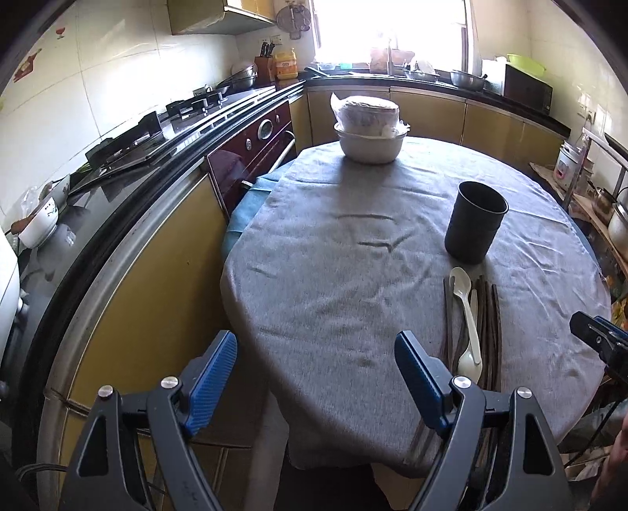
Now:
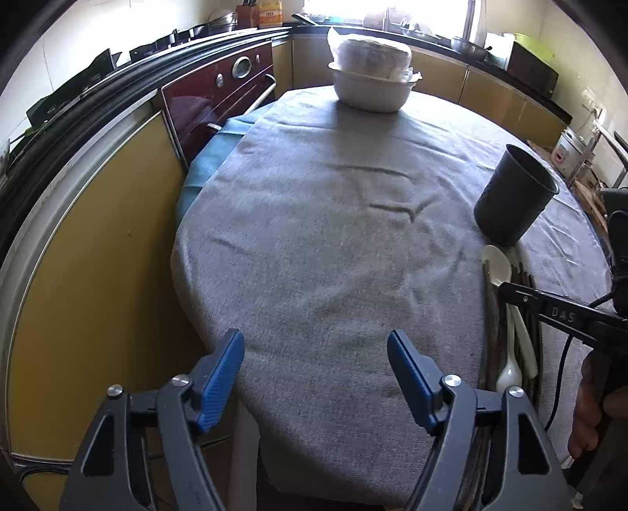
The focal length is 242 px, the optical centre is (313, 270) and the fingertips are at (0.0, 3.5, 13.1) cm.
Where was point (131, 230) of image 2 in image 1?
[190, 259]
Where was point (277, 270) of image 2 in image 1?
[293, 287]
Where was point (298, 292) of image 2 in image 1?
[306, 300]
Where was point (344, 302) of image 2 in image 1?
[335, 306]
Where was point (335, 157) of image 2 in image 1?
[337, 208]
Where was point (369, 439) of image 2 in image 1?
[348, 394]
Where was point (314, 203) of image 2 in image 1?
[320, 243]
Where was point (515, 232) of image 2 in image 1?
[477, 252]
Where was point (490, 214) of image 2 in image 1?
[452, 240]
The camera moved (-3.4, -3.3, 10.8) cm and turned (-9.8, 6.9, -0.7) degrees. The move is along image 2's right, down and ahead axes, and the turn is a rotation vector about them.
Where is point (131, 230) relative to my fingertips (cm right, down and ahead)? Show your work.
Same point in image 1: (190, 259)
Lens distortion: too large to triangulate
Depth ≈ 22.0 cm
Right of the camera ≈ -21.2 cm
Down from the camera ≈ -4.7 cm
From the fingertips = (right, down, depth) - fingertips = (-21.2, -4.7, 22.0) - (0.0, 3.5, 13.1) = (-21.2, -8.2, 8.9) cm
Between the fingers? no
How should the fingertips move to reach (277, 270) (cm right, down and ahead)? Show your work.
Same point in image 1: (293, 287)
Lens distortion: small
With the camera's turn undone = (293, 287) rotated by (9.8, -6.9, 0.7) degrees = (263, 245)
Disparity in y = 245 - 270 = -25 px
Pixels from centre = 245 - 270 = -25 px
Depth = (focal length · move down - pixels from centre · move ahead) / disparity = (242 · (-3.3) - (-25) · 10.8) / (-25) = (-798.6 - (-270)) / (-25) = -528.6 / (-25) = 21.1 cm
Right of the camera = (x - centre x) · depth / focal length = (277 - 313) · 21.1 / 242 = -3.1 cm
Down from the camera = (y - centre y) · depth / focal length = (270 - 270) · 21.1 / 242 = 0.0 cm
From the fingertips = (right, down, depth) - fingertips = (-3.1, 0.0, 21.1) - (0.0, 3.5, 13.1) = (-3.1, -3.5, 8.0) cm
Between the fingers? no
